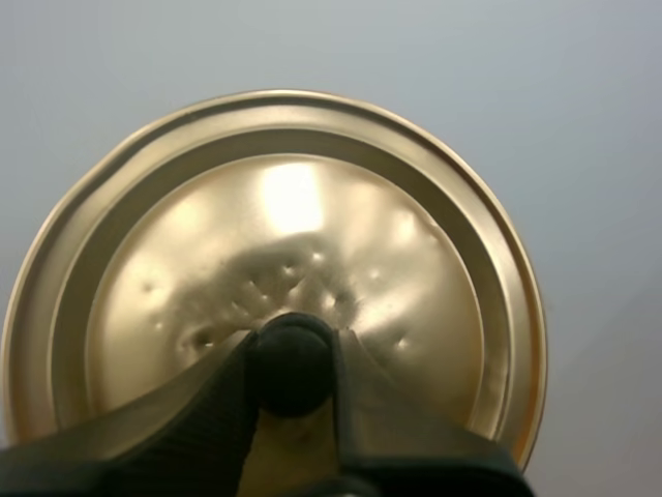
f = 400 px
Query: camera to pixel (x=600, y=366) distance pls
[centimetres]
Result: Approx. 40.7 cm.
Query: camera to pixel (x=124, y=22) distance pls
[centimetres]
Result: Approx. 26.9 cm.
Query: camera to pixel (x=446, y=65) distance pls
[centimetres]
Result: Approx. 31.5 cm.
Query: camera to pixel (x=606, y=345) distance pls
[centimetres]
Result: Approx. 40.3 cm.
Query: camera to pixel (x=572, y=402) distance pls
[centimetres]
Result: Approx. 41.1 cm.
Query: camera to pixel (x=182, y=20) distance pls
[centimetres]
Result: Approx. 27.6 cm.
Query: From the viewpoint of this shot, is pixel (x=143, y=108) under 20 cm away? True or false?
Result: False.
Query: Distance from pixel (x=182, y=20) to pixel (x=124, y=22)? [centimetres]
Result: Approx. 3.8 cm.
